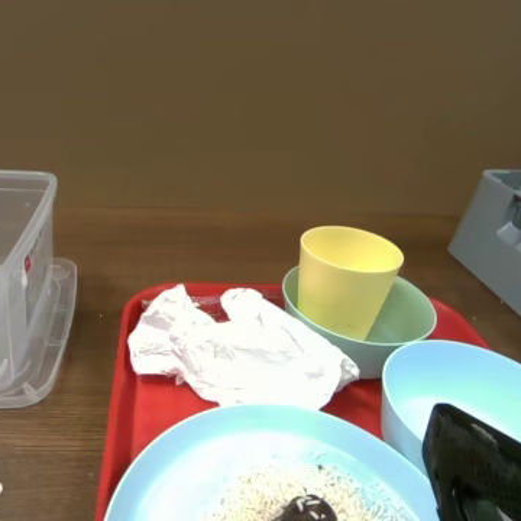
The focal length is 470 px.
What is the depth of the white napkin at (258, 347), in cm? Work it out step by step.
Real span ≈ 15.4 cm
Endpoints: (128, 341), (340, 351)
Apparent span = sqrt((340 - 128)^2 + (351 - 341)^2) = 212 px
Distance = focal length * real span / apparent span = 470 * 15.4 / 212 = 34.1 cm
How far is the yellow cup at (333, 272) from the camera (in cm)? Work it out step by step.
Real span ≈ 6.9 cm
Endpoints: (300, 256), (384, 298)
Apparent span = sqrt((384 - 300)^2 + (298 - 256)^2) = 94 px
Distance = focal length * real span / apparent span = 470 * 6.9 / 94 = 34.5 cm
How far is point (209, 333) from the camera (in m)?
0.349
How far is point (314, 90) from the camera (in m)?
0.565
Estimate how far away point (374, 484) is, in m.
0.271
